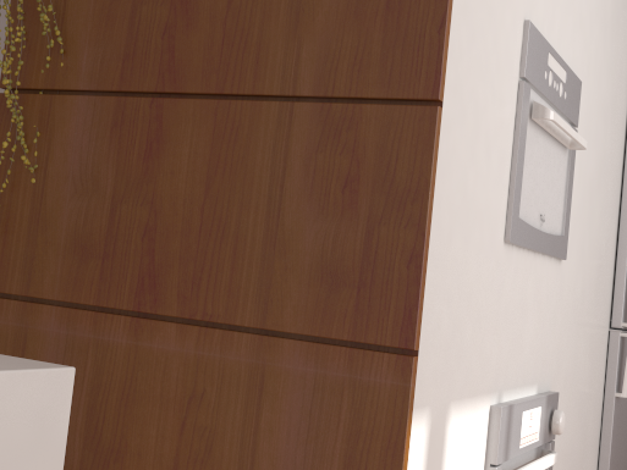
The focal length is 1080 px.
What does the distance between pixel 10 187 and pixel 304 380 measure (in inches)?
28.1

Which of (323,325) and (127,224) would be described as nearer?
(323,325)

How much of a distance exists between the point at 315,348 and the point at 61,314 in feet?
1.69

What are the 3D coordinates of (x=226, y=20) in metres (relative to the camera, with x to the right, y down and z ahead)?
(-0.15, -0.38, 1.91)

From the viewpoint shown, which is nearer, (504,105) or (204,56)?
(204,56)

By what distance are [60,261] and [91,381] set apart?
0.76ft

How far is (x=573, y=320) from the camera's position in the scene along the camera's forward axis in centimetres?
298

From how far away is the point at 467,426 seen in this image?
205 cm

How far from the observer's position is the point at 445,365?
189cm

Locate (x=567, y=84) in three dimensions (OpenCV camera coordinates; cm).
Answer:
(60, -36, 262)

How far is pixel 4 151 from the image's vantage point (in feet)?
6.59

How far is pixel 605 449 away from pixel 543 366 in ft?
3.38

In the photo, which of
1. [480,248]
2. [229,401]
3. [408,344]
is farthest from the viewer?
[480,248]

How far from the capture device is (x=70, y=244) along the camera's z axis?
2.00 meters

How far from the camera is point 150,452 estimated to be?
1.90 metres

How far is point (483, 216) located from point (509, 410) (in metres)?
0.45

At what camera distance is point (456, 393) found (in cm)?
197

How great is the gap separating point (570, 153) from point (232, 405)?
1.27 metres

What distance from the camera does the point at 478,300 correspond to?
206 cm

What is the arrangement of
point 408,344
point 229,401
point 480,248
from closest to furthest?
point 408,344 → point 229,401 → point 480,248

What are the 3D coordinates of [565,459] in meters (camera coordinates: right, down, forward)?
(0.68, 0.61, 3.01)

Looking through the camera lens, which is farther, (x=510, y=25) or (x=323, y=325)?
(x=510, y=25)

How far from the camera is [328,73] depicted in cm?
182
